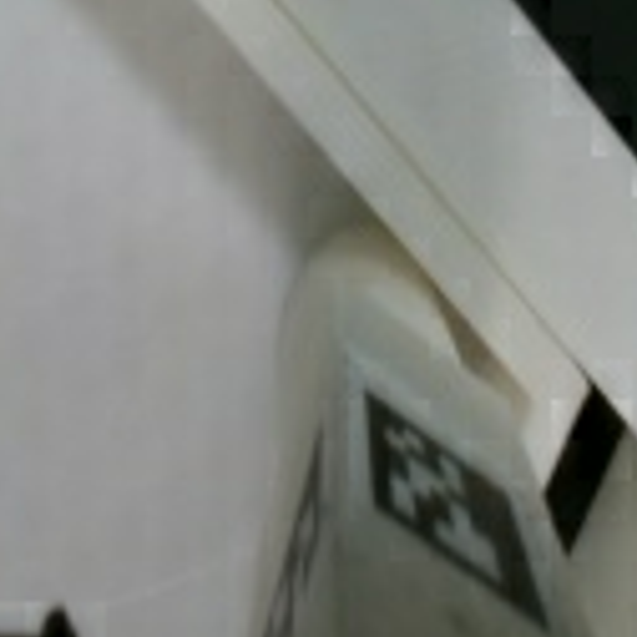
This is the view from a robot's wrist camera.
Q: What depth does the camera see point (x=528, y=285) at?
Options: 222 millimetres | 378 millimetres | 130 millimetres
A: 130 millimetres
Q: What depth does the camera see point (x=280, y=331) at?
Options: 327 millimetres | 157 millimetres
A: 157 millimetres
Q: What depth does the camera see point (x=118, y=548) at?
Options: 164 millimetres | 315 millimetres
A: 164 millimetres
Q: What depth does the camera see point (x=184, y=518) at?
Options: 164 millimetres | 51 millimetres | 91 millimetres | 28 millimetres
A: 164 millimetres
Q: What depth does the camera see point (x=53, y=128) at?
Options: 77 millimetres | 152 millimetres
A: 152 millimetres
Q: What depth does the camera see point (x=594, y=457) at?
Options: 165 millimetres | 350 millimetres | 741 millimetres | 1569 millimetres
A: 165 millimetres
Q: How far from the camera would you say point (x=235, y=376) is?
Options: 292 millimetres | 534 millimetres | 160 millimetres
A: 160 millimetres
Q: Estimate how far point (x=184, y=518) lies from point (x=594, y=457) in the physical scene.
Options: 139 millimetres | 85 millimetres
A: 85 millimetres
